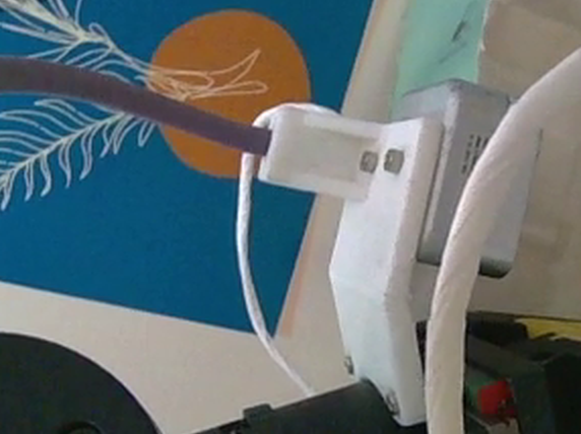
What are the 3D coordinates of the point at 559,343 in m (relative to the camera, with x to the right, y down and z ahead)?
(0.068, 0.032, 0.194)

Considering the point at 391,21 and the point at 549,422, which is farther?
the point at 391,21

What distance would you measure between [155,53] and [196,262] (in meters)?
0.202

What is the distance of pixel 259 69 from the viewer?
792 mm

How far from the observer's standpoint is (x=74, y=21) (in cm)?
74.9

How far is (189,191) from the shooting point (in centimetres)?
79.2

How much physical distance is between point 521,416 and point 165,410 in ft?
2.257

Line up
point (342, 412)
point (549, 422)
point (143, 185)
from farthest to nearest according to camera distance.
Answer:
point (143, 185)
point (342, 412)
point (549, 422)

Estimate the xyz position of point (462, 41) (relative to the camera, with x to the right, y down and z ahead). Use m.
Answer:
(0.148, -0.152, 0.675)

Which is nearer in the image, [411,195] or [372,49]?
[411,195]

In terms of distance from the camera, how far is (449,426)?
5.38 inches

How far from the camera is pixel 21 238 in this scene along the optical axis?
763 millimetres

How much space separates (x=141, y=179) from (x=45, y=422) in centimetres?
67.3

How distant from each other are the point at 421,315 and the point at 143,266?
0.634 metres

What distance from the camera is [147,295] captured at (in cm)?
79.5

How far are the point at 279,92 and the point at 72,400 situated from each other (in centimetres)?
69.6

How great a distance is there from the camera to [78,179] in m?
0.768

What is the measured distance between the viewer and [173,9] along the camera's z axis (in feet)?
2.516

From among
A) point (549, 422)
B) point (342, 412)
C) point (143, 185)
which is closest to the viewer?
point (549, 422)

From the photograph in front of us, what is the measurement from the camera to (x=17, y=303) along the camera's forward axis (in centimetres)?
77.0

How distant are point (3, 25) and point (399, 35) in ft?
1.215

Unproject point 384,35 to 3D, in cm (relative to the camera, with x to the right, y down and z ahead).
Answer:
(9.8, -18.7, 81.8)

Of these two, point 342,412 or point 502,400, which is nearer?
point 502,400
